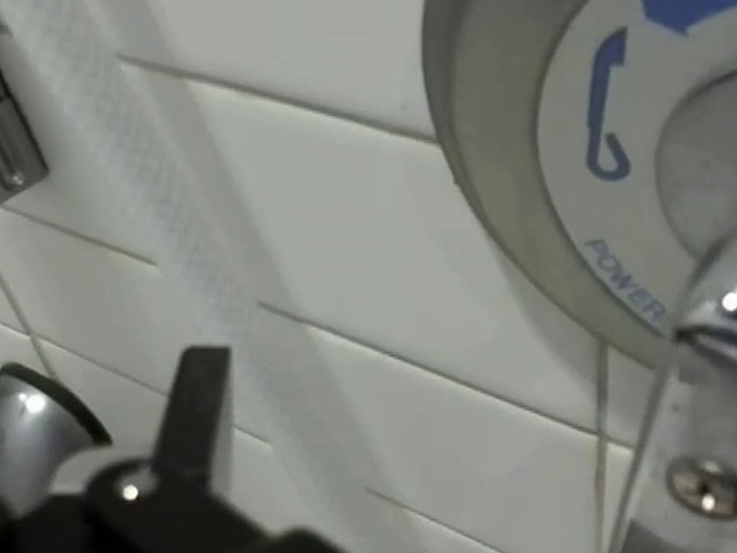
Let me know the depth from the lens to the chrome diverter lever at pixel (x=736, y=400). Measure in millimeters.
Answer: Around 112 mm.
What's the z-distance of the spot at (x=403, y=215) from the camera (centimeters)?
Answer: Around 22.5 cm.
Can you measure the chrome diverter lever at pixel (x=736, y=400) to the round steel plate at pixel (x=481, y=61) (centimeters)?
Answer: Around 8.2 cm.
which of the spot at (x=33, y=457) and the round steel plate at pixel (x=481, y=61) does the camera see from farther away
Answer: The spot at (x=33, y=457).
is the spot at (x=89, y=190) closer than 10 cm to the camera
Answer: No.
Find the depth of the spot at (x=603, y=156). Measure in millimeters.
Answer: Around 167 mm.
